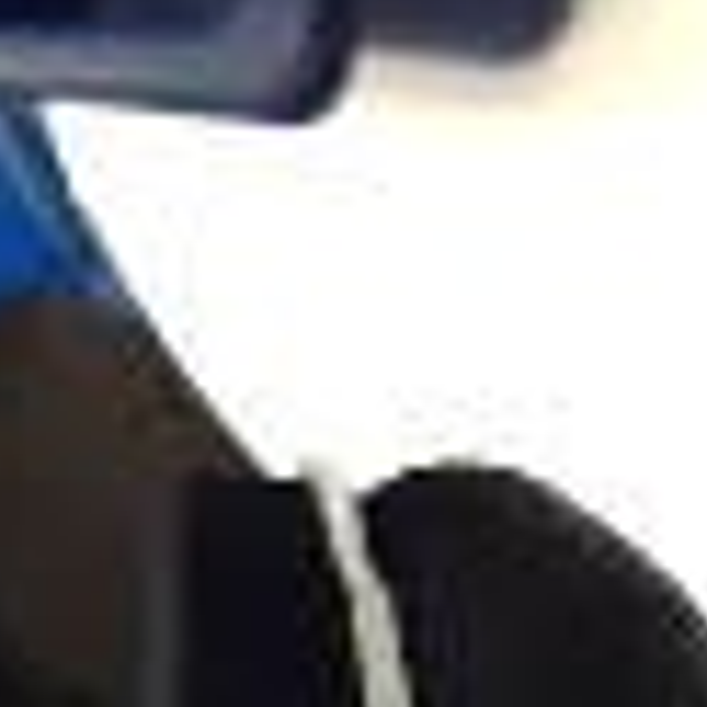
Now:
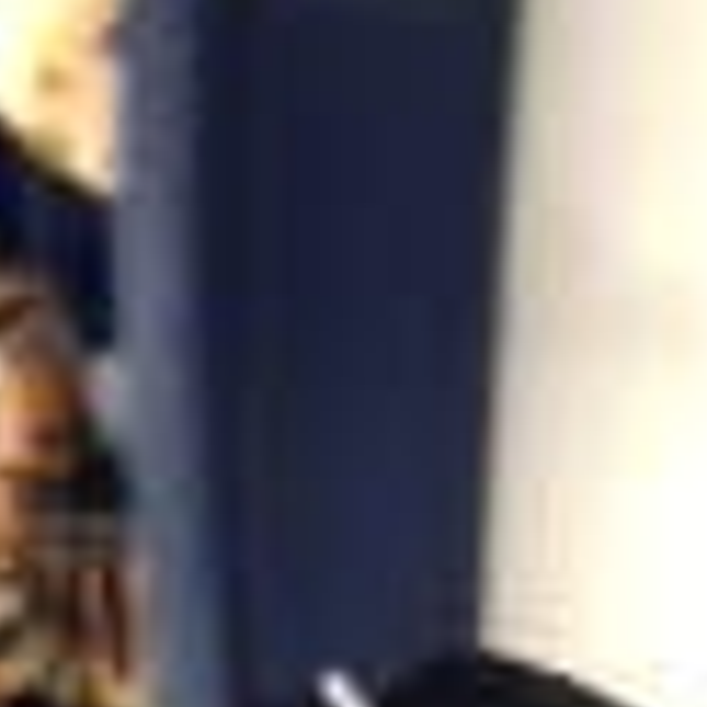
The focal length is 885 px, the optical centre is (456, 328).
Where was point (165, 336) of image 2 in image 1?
moved
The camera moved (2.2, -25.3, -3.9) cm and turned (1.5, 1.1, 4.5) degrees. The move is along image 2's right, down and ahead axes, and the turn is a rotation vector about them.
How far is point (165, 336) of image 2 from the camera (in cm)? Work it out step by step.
Same point in image 1: it moved, so can't triangulate
Depth ≈ 11.1 cm
